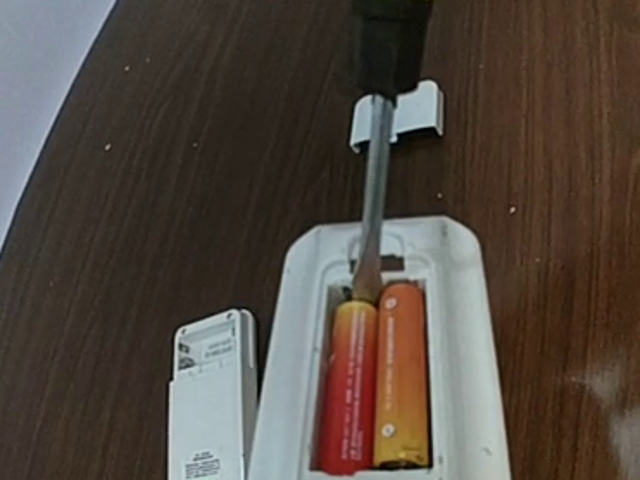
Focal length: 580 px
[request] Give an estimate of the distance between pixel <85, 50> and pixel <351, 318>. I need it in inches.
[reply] 29 in
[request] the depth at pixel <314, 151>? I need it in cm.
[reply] 37 cm
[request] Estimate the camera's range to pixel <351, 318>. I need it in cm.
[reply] 11 cm
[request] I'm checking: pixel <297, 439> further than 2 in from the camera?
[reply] yep
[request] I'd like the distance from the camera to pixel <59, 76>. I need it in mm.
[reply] 680 mm
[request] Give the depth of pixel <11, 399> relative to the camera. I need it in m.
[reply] 0.45 m
